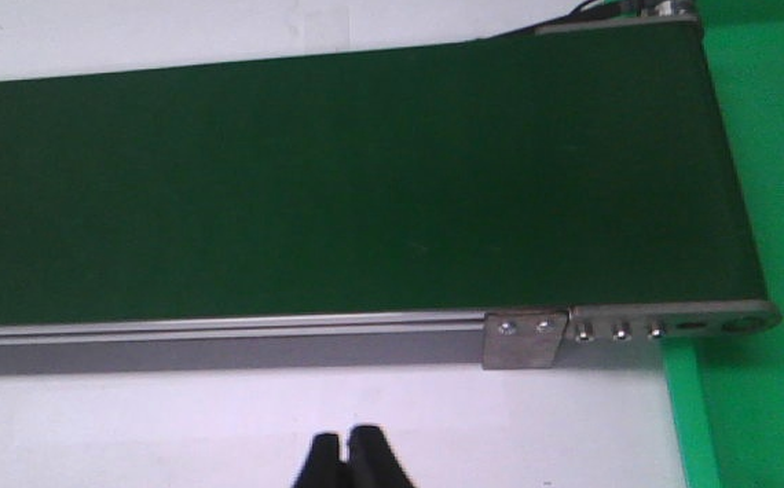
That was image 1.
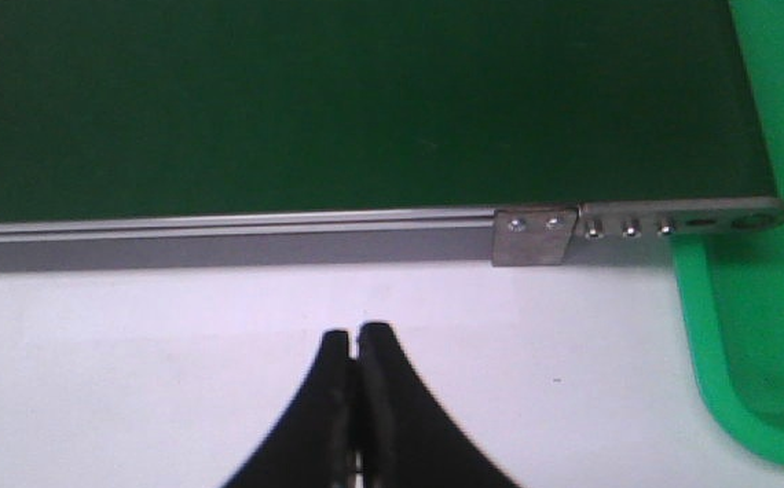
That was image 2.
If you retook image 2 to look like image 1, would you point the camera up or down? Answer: up
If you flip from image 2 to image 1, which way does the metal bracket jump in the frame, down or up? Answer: down
